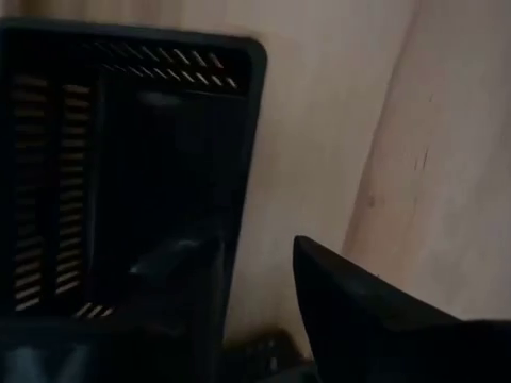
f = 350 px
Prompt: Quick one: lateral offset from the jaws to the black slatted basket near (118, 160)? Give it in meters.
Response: left: 0.075 m

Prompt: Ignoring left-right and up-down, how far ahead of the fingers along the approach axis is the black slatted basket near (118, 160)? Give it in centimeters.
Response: 9.3 cm

